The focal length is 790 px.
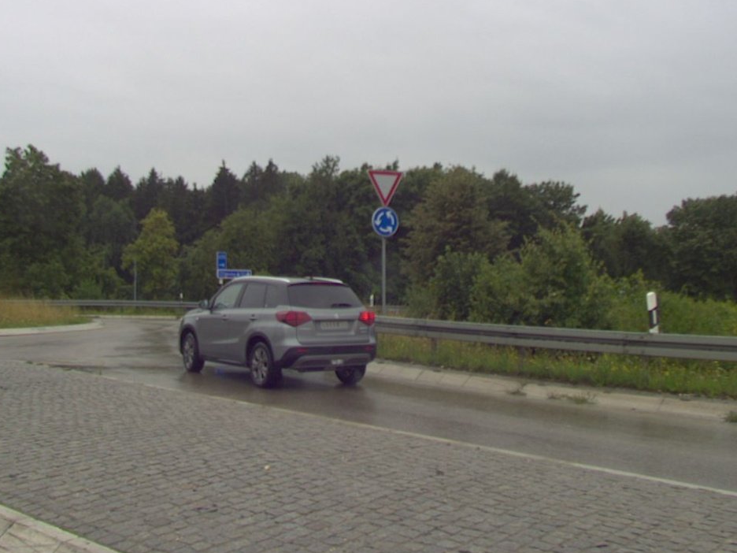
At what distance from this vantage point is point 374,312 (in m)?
11.6

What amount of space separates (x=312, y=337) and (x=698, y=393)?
4.99 m

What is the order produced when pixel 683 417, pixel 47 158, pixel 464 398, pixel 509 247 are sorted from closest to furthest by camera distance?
pixel 683 417, pixel 464 398, pixel 509 247, pixel 47 158

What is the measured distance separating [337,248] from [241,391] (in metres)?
51.8

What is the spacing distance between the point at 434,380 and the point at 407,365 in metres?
1.03

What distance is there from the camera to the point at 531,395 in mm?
10877

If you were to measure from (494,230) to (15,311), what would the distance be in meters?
17.4

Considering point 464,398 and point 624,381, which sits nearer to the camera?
point 624,381

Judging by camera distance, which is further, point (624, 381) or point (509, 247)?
point (509, 247)

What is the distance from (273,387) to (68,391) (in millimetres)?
3057

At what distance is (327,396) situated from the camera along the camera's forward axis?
10.8m

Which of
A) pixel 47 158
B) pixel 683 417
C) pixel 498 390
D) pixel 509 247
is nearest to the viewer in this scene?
pixel 683 417

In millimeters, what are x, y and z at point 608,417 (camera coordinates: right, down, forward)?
(3338, 1910, 11279)

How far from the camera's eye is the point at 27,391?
8.50 meters

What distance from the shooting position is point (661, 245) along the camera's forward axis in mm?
79772

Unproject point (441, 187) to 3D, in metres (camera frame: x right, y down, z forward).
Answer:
(2.82, -3.41, 31.25)

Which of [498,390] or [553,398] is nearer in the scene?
[553,398]

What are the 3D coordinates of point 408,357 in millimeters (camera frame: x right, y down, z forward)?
(709, 1426, 14382)

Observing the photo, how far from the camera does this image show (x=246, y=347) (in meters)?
11.6

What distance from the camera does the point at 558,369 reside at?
12.0m

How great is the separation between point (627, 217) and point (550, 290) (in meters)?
67.8

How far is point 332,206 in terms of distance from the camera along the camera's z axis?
6447 cm

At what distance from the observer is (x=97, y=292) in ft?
165
